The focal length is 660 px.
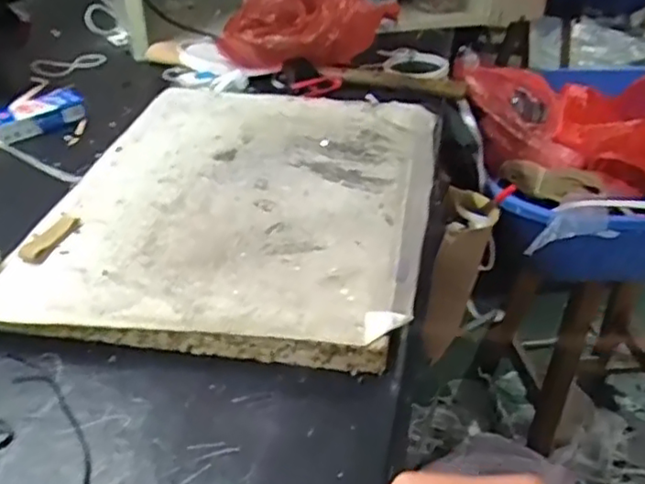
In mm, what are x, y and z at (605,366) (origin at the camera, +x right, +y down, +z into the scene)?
(555, 244, 1280)

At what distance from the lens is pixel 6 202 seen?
0.637 meters

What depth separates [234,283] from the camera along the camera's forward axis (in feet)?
1.602

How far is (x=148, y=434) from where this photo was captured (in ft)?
1.340

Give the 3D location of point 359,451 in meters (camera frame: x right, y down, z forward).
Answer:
(0.022, 0.125, 0.396)

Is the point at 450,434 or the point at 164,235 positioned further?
the point at 450,434

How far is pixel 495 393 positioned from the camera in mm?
1355

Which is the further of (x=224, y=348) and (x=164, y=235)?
(x=164, y=235)

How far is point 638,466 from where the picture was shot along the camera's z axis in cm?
114.2

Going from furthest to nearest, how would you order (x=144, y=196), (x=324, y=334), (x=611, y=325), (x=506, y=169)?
1. (x=611, y=325)
2. (x=506, y=169)
3. (x=144, y=196)
4. (x=324, y=334)

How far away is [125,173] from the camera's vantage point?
626mm

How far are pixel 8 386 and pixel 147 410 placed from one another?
10.0cm

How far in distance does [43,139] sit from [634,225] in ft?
2.230

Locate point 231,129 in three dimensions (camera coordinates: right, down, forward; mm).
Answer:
(-95, -118, 699)

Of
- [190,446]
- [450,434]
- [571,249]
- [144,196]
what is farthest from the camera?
[450,434]

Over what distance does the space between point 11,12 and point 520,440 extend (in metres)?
1.048

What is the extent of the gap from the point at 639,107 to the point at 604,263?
0.248 m

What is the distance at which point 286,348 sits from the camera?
1.473 ft

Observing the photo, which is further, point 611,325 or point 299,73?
point 611,325

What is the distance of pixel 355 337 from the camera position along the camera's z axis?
1.449ft

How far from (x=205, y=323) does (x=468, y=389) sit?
38.54 inches

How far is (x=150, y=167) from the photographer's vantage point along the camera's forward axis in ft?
2.087

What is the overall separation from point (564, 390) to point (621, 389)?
0.157 metres
